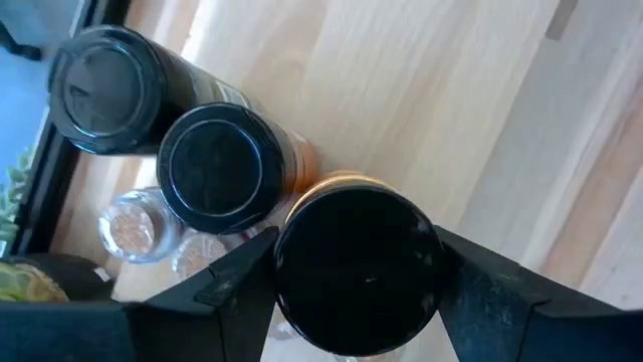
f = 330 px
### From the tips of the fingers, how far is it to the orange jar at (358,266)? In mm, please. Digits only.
25

